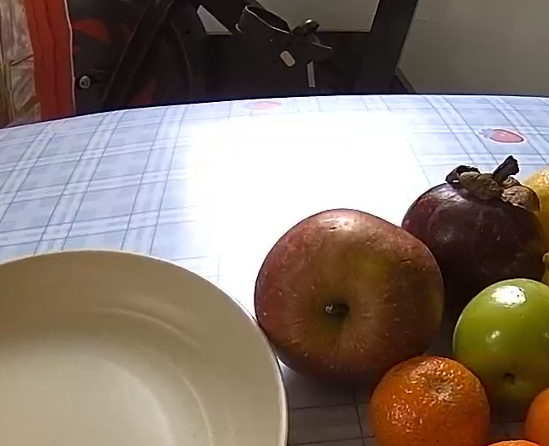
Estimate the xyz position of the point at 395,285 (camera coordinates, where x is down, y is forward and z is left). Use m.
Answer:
(0.020, 0.194, -0.039)

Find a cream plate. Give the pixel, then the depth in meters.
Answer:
[21, 425], 0.209 meters

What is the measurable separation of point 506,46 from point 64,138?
1.027 metres

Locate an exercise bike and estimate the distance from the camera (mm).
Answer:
[262, 11], 930 mm

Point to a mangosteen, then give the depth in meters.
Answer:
(473, 235), 0.224 meters

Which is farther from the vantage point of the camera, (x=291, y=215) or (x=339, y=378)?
(x=291, y=215)

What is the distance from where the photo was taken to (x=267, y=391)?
18.9cm

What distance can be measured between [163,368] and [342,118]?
0.267 meters

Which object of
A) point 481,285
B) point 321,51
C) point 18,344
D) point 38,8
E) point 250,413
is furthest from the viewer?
point 38,8

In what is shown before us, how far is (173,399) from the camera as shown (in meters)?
0.215

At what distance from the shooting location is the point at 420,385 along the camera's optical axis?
179 millimetres

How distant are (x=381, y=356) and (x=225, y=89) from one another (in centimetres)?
107.4

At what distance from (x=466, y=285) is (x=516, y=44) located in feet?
3.702

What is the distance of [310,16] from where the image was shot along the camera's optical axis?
1336 mm

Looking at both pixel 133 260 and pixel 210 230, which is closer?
pixel 133 260

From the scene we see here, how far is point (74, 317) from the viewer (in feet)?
0.816

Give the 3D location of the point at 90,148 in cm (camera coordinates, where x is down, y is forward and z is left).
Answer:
(-5.7, 43.0, 13.1)

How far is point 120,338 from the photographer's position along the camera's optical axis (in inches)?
9.50

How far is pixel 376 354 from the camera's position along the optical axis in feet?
0.637

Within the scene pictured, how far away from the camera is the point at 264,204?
0.340 m

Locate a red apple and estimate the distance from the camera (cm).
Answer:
[349,297], 19.6 cm
